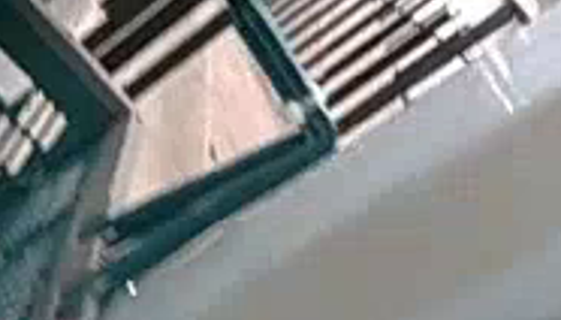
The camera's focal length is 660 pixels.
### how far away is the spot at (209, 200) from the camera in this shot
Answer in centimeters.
24.5

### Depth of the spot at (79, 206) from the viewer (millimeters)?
309

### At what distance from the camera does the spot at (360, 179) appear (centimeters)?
21.1

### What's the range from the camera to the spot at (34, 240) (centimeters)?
31.5

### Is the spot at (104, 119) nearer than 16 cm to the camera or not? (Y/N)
N

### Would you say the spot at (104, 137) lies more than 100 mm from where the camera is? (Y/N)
Y

